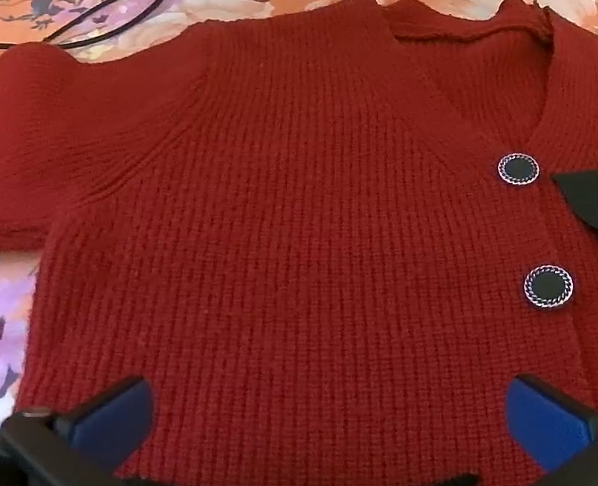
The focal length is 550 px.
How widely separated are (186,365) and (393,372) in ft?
0.254

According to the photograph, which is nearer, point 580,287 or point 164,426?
point 164,426

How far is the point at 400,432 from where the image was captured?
0.608ft

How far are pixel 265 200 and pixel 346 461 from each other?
12.3 cm

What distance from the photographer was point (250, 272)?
0.228m

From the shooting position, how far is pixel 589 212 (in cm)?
24.5

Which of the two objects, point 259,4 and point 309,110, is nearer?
point 309,110

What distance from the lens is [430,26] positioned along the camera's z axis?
0.349 metres

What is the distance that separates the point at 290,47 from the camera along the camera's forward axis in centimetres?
32.9

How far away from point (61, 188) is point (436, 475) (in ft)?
0.692

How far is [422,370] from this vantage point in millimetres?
200

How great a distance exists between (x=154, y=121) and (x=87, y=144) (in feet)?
0.127

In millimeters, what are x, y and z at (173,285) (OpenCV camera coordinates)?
(-52, 17, 223)

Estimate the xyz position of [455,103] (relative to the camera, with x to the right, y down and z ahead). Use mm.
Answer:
(89, -80, 300)

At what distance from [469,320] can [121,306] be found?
140mm

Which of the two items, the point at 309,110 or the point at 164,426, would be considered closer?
the point at 164,426

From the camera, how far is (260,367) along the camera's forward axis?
202 mm

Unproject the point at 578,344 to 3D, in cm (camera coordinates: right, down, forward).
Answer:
(11.4, 4.2, 20.3)

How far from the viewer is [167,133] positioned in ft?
0.911

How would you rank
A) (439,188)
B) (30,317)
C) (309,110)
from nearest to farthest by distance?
1. (30,317)
2. (439,188)
3. (309,110)

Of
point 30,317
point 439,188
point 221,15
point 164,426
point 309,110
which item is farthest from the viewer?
point 221,15

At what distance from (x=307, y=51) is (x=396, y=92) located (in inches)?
2.58

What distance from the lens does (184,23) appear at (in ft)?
1.215
